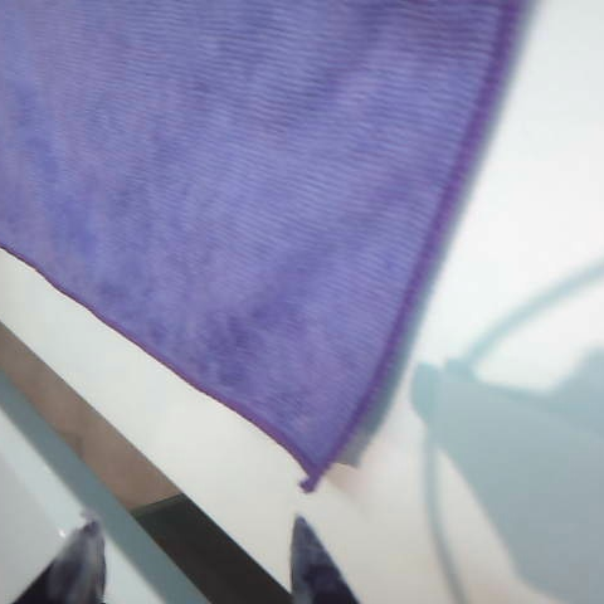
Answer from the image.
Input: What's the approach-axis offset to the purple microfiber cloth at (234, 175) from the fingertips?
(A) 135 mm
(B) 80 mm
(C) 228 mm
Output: A
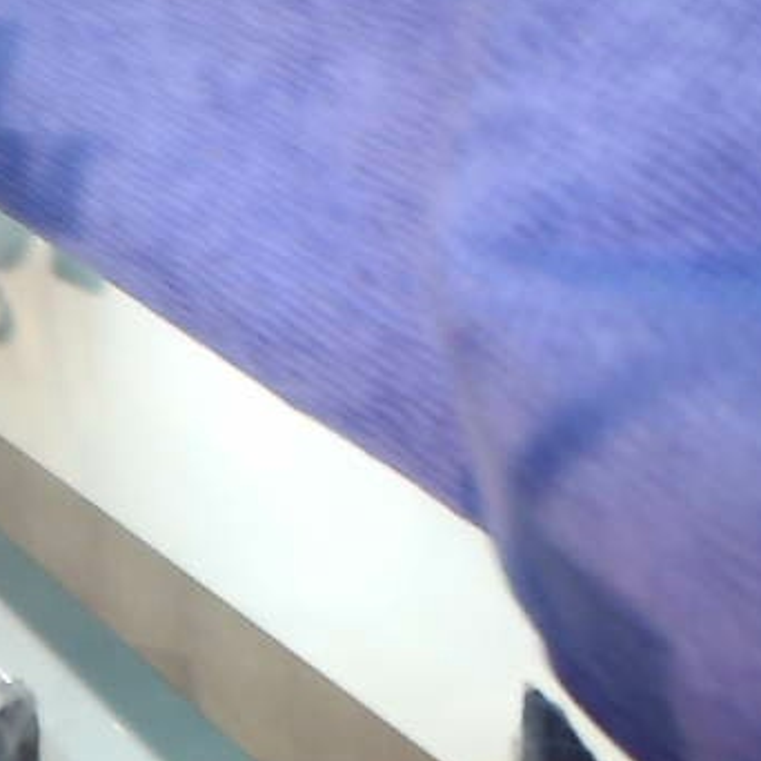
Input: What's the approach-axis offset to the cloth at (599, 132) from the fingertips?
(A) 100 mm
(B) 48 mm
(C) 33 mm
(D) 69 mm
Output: B
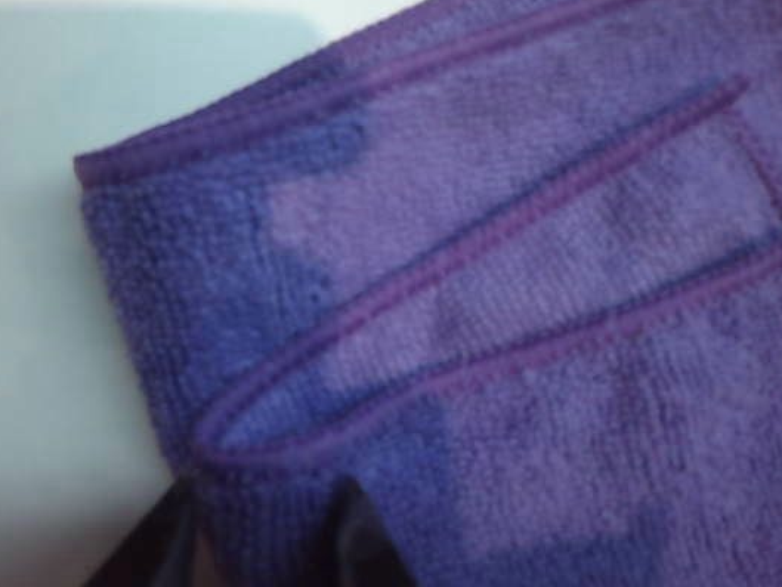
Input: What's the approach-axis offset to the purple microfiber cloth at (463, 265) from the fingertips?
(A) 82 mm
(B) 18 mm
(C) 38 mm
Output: C
